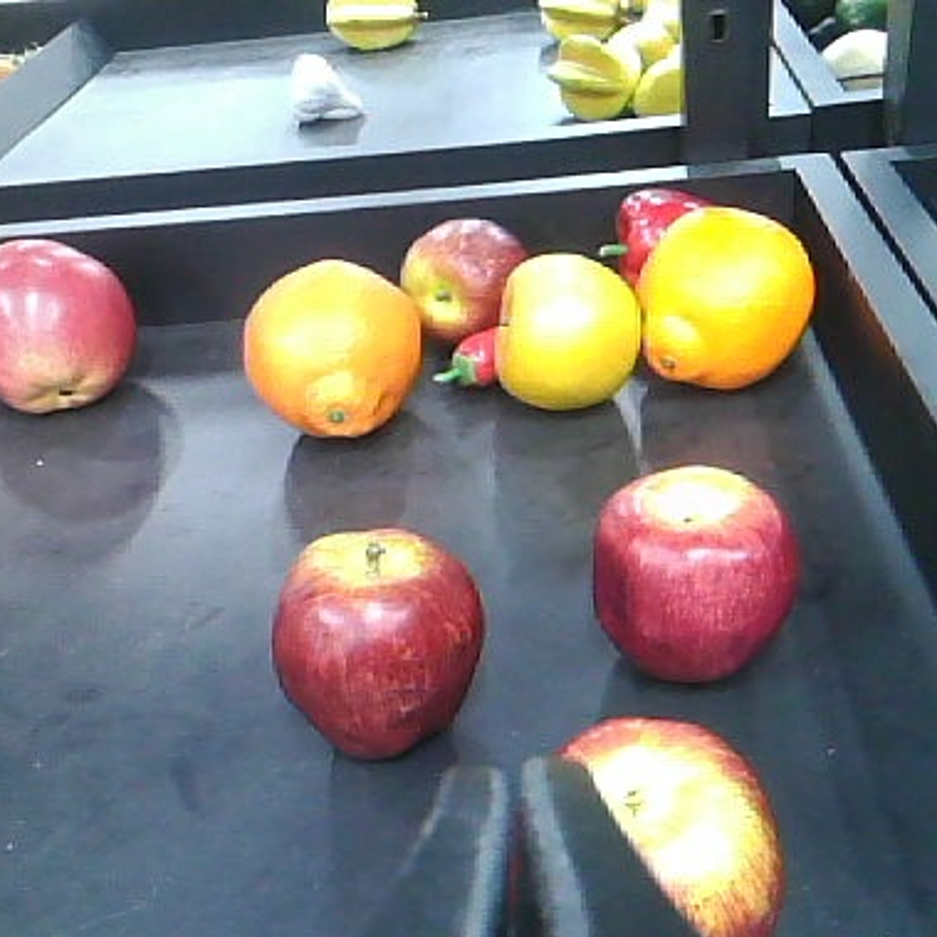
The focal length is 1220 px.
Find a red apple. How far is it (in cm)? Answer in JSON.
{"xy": [379, 624], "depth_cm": 41.5}
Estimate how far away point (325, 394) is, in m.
0.633
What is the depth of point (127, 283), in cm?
81.5
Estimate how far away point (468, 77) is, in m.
1.284
